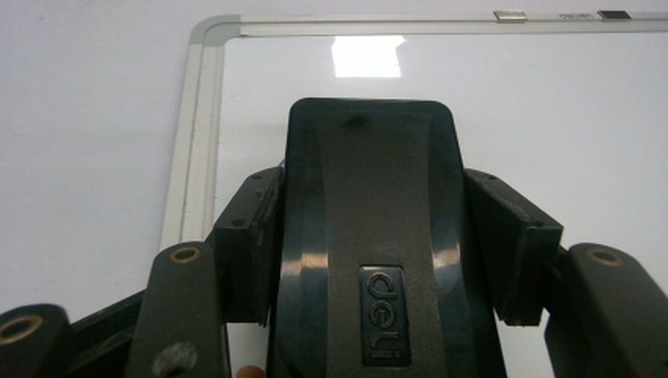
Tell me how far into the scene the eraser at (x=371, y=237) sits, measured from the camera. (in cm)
8.2 cm from the camera.

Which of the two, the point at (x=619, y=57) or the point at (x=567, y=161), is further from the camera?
The point at (x=619, y=57), it's more distant.

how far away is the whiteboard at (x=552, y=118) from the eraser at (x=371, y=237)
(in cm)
Around 13.8 cm.

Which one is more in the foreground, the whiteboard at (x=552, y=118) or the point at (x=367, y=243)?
The closer one is the point at (x=367, y=243).

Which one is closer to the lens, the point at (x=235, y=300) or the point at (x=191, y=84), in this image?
The point at (x=235, y=300) is in front.

